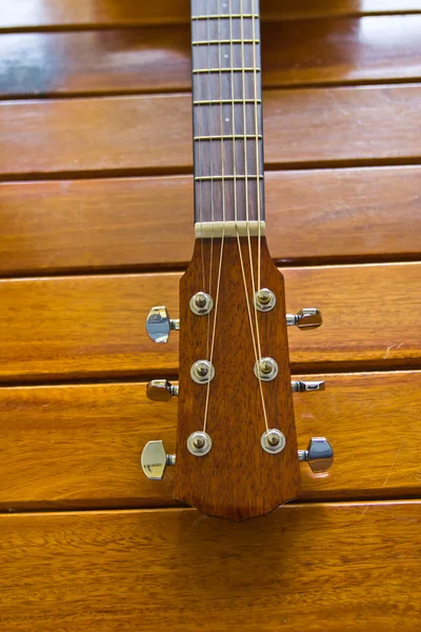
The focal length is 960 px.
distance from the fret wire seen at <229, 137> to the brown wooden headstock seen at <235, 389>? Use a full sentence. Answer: The segment joining the fret wire seen at <229, 137> and the brown wooden headstock seen at <235, 389> has a length of 17.0 cm.
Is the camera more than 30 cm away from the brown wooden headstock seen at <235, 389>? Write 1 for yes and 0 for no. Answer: 1
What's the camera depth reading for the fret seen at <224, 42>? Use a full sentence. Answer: The depth of the fret seen at <224, 42> is 66.9 cm.
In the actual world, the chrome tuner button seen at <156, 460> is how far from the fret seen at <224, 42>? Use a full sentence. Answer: The Euclidean distance from the chrome tuner button seen at <156, 460> to the fret seen at <224, 42> measures 29.3 cm.
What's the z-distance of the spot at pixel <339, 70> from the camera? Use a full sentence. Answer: The spot at pixel <339, 70> is at a depth of 74.3 cm.
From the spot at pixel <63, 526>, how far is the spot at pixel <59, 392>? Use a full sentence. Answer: The vector from the spot at pixel <63, 526> to the spot at pixel <59, 392> has a length of 9.2 cm.
